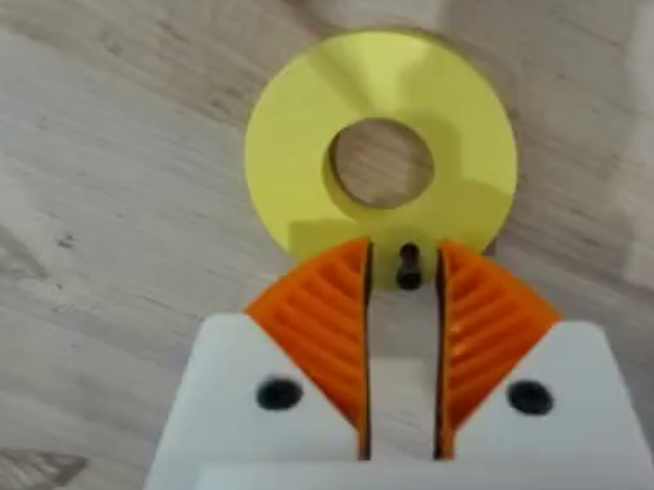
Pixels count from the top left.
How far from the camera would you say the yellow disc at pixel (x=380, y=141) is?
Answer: 20.7cm
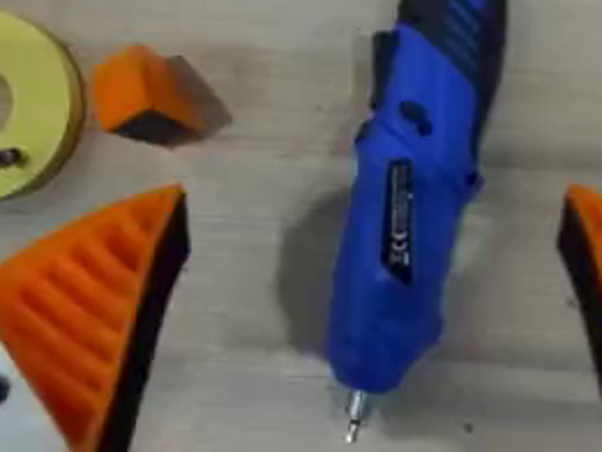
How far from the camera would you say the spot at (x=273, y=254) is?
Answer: 39.4cm
